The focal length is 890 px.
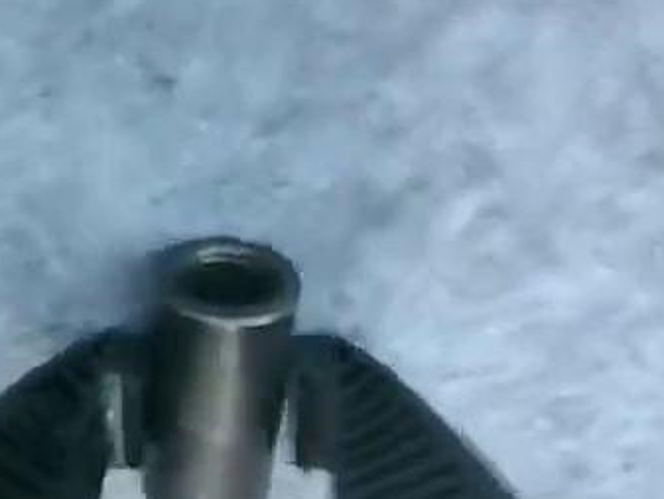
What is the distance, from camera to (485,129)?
0.354 feet

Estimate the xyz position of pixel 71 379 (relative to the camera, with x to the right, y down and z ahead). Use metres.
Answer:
(-0.031, 0.016, 0.107)

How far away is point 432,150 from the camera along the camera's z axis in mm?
109

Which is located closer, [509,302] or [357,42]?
[357,42]

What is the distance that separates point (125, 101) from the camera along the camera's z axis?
10.5 centimetres

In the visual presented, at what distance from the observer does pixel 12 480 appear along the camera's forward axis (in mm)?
92

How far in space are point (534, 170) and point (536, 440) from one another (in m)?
0.045

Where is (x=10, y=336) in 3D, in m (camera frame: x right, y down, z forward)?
(-0.046, 0.012, 0.125)

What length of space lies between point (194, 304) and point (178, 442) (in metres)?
0.020

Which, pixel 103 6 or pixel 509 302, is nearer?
pixel 103 6

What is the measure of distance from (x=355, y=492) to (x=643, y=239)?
0.051 metres

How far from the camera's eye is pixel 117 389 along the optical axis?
4.34 inches

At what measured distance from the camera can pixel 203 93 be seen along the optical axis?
0.343 feet

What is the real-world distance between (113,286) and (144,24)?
0.038m

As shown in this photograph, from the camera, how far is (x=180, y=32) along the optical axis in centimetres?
10.0

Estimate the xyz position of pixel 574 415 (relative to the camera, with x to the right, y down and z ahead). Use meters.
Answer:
(0.034, 0.023, 0.133)

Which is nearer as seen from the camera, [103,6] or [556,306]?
[103,6]

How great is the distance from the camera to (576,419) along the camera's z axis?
13.4 centimetres

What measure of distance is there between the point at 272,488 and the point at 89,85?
0.229 ft

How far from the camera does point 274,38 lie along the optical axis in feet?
0.330
